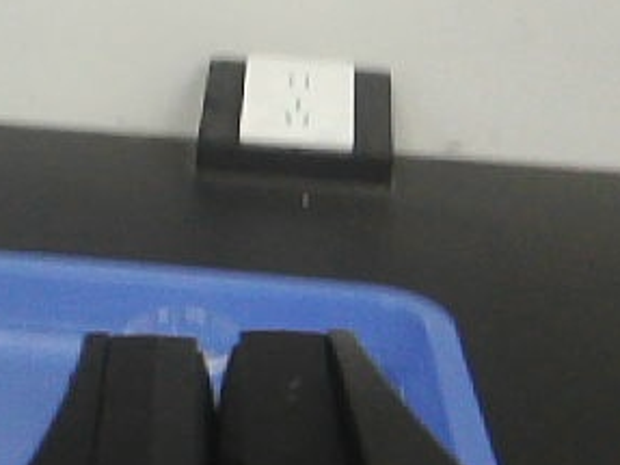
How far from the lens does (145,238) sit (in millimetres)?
663

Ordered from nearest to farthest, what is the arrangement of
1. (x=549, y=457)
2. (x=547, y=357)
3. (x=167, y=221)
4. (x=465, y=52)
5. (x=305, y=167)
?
(x=549, y=457)
(x=547, y=357)
(x=167, y=221)
(x=305, y=167)
(x=465, y=52)

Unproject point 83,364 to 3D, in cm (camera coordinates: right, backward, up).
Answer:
(-2.3, -11.1, -1.4)

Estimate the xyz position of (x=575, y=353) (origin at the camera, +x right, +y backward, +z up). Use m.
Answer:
(0.136, -0.578, -0.061)

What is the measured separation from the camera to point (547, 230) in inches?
28.94

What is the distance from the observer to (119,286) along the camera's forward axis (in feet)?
1.744

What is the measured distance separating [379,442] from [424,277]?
21.88 inches

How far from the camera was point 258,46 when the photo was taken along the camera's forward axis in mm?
839

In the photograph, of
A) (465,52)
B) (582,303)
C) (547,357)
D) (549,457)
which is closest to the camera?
(549,457)

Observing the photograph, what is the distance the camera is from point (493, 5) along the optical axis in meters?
0.829

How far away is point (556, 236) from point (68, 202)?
12.80 inches

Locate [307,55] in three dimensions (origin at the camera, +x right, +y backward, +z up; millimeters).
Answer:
(-1, -843, 141)

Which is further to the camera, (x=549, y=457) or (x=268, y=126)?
(x=268, y=126)

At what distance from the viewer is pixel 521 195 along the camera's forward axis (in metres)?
0.799

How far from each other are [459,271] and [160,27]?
0.326 meters

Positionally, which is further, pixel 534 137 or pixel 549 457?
pixel 534 137

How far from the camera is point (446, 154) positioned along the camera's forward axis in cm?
87.2

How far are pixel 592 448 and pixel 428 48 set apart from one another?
41.9cm

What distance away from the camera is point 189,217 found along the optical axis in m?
0.702

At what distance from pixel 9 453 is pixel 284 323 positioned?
0.497 feet

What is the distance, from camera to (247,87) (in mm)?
810

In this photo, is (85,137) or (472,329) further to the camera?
(85,137)
